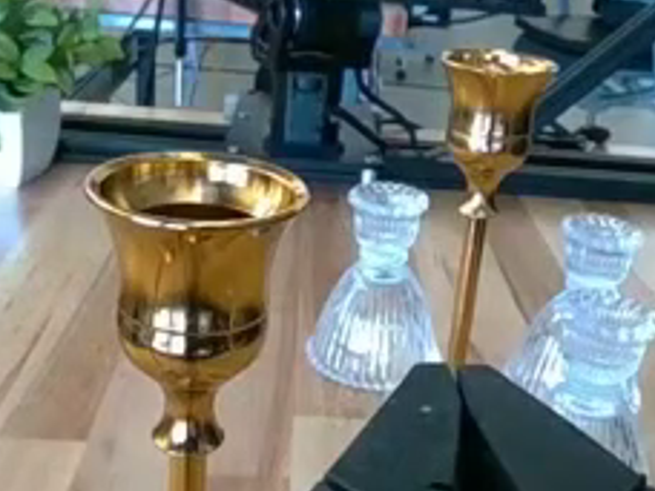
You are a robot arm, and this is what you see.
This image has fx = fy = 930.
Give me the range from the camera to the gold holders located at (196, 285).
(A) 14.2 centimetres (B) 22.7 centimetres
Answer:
A
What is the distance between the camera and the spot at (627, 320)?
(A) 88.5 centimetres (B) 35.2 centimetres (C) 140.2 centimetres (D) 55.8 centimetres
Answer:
B
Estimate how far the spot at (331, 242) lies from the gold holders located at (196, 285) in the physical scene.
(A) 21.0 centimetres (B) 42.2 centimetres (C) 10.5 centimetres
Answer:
B
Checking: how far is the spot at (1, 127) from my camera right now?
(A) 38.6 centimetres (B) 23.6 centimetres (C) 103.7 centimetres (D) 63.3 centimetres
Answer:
D
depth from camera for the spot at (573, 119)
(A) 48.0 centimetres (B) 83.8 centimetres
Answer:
B
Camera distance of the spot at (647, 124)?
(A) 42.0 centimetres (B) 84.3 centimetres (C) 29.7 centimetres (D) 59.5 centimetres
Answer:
B
